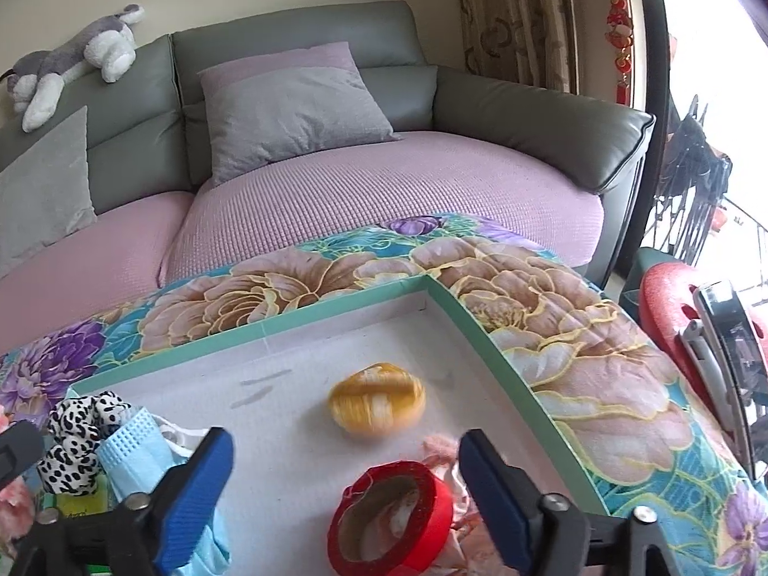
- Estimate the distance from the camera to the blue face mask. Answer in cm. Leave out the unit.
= 12.1
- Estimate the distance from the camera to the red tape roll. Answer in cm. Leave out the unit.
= 13.8
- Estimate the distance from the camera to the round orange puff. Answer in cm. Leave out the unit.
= 18.0
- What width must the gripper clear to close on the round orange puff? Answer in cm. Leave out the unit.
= 5.2
